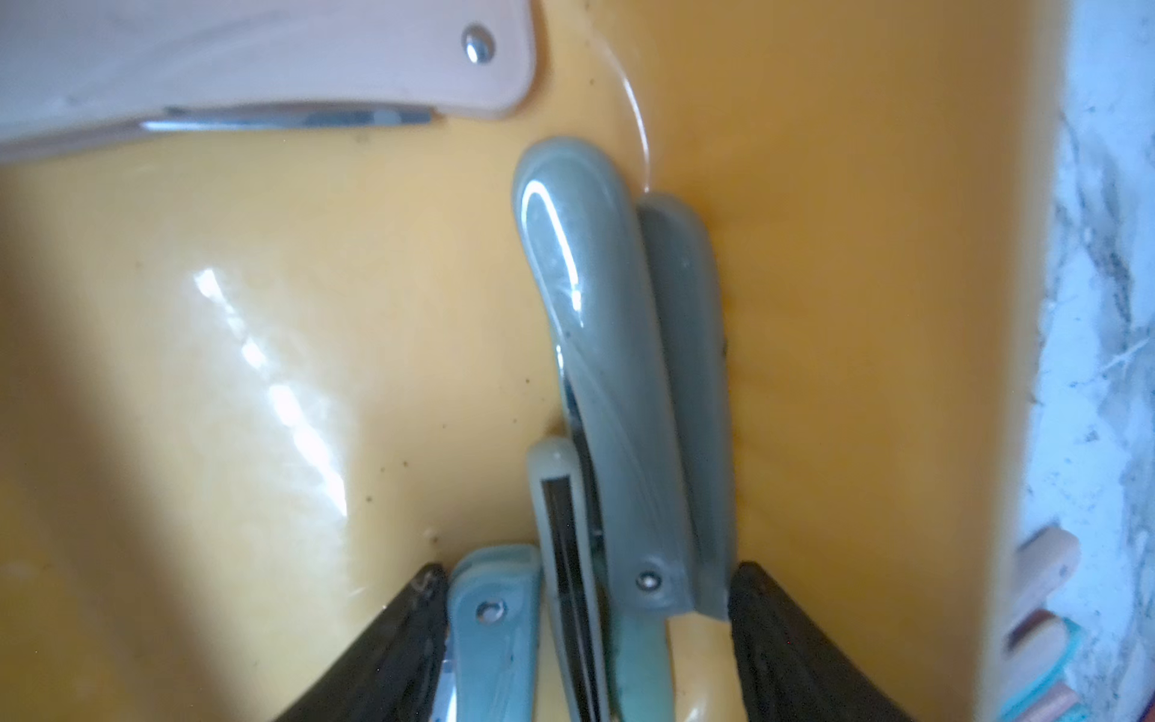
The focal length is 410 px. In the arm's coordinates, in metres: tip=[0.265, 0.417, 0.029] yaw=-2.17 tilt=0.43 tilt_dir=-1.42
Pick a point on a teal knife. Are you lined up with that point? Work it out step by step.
Teal knife: pixel (494, 631)
Where the gripper would land: (581, 590)
Gap right in the picture ~ -0.021 m
Gap up in the picture ~ -0.005 m
Picture right, in the arm's axes = (cos(yaw), sin(yaw)) = (cos(-2.17), sin(-2.17)) = (-0.564, -0.826)
Picture up, in the arm's axes = (-sin(yaw), cos(yaw)) = (0.826, -0.564)
Move = gap right * picture right + gap up * picture up = -0.021 * (-0.564, -0.826) + (-0.005) * (0.826, -0.564) = (0.008, 0.020) m
Goal = tip + move = (0.265, 0.417) + (0.008, 0.020) = (0.273, 0.437) m
Distance to move = sqrt(0.008**2 + 0.020**2) = 0.022 m
Lined up (within 0.02 m)? 0.022 >= 0.02, so no
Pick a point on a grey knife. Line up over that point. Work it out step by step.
Grey knife: pixel (600, 351)
Where the gripper would land: (581, 590)
Gap right in the picture ~ -0.001 m
Gap up in the picture ~ 0.055 m
Picture right, in the arm's axes = (cos(yaw), sin(yaw)) = (cos(-2.17), sin(-2.17)) = (-0.564, -0.826)
Picture up, in the arm's axes = (-sin(yaw), cos(yaw)) = (0.826, -0.564)
Move = gap right * picture right + gap up * picture up = -0.001 * (-0.564, -0.826) + 0.055 * (0.826, -0.564) = (0.046, -0.030) m
Goal = tip + move = (0.265, 0.417) + (0.046, -0.030) = (0.311, 0.387) m
Distance to move = sqrt(0.046**2 + (-0.030)**2) = 0.055 m
Lined up to begin with (within 0.02 m)? 0.055 >= 0.02, so no
